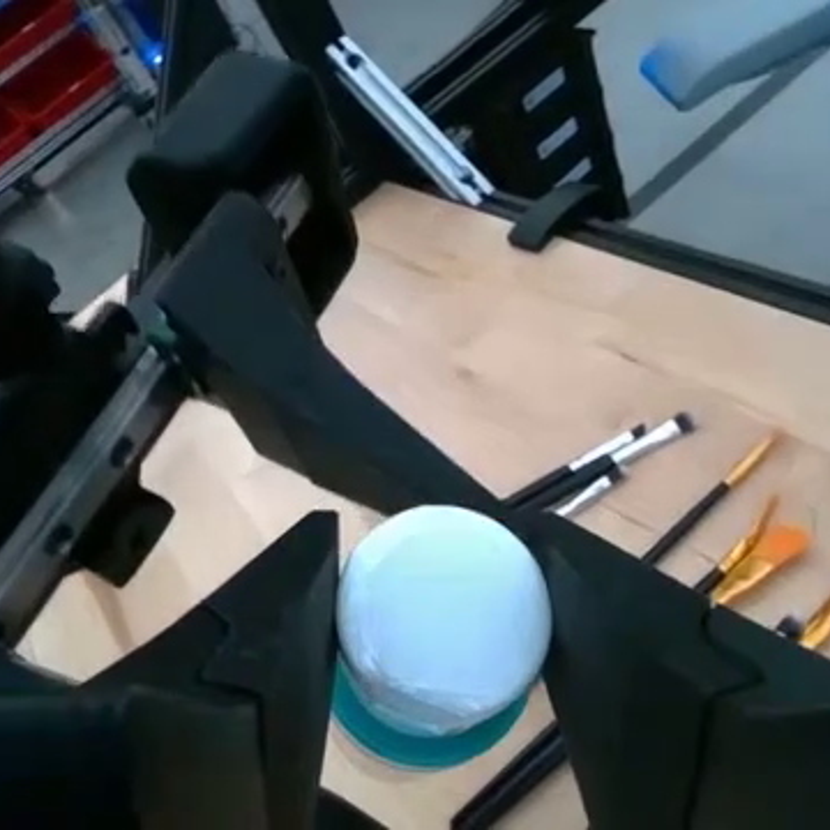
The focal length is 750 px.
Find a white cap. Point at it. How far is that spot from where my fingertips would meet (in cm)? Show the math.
Where the fingertips would meet: at (437, 552), depth ≈ 11.0 cm
White cap: at (441, 609), depth ≈ 9.1 cm
Ahead = object depth - fingertip depth = 9.1 - 11.0 = -1.9 cm
Right of the fingertips ≈ -0.1 cm
Down from the fingertips ≈ 0.4 cm
Total distance = √(ahead² + right² + down²) = √((-1.9)² + (-0.1)² + 0.4²) = 1.9 cm
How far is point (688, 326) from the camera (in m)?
0.352
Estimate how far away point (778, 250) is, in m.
1.457
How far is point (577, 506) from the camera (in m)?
0.313
